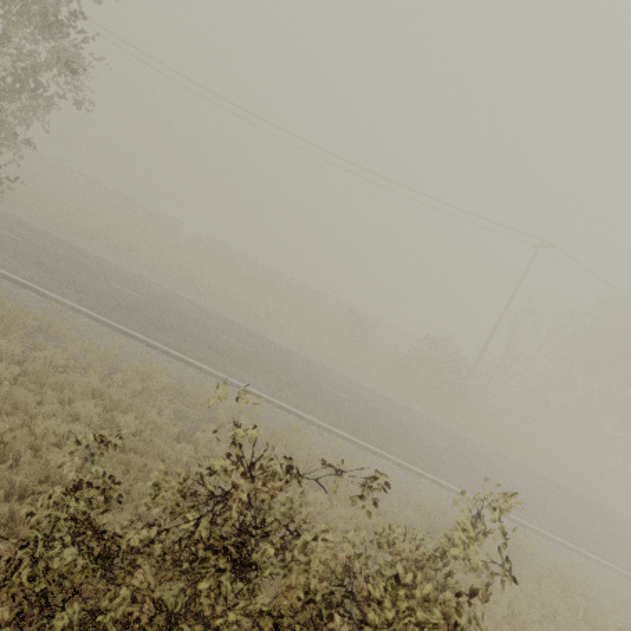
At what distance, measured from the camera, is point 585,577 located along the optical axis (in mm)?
14150

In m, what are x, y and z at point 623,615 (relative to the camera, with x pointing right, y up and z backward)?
(9.63, -9.36, -13.22)

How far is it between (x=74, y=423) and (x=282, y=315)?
19.2 meters

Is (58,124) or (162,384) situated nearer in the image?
(162,384)

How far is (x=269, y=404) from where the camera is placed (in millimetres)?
16316

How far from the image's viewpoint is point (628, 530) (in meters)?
20.7

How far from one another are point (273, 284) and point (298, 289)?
2938 millimetres

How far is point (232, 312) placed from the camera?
25.4 m

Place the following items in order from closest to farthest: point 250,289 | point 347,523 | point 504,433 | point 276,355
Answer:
point 347,523
point 276,355
point 504,433
point 250,289

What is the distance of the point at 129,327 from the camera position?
16693 millimetres

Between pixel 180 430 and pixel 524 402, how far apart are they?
2759 cm

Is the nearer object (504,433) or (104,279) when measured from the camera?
(104,279)

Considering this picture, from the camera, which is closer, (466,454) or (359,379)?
(466,454)

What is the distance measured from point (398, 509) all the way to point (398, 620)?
10338 mm

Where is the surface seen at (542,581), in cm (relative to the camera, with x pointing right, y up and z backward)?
(705, -823, -1326)

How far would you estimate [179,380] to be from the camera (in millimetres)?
15022

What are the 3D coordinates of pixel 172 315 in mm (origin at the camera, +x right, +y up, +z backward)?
(-6085, -8, -19639)

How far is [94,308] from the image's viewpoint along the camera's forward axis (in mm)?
16880

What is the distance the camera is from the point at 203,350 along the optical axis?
17.7m

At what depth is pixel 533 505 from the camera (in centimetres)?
1814

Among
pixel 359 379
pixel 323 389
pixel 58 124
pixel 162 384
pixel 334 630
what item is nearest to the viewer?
pixel 334 630
